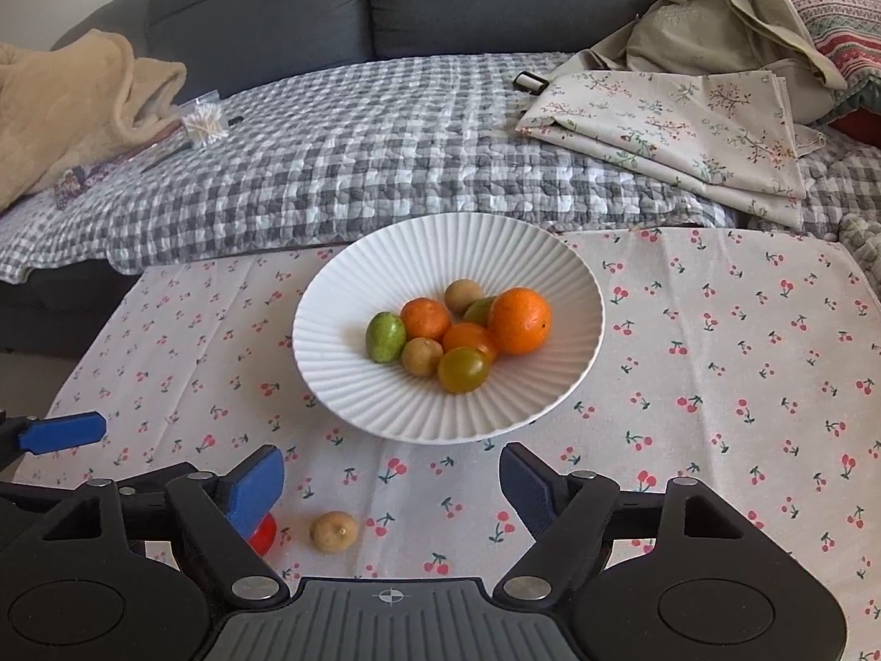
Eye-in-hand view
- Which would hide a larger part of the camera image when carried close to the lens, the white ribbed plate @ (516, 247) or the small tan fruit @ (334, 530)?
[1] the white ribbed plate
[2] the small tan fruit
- 1
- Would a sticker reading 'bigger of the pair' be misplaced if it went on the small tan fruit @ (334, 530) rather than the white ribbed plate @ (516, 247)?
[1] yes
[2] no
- 1
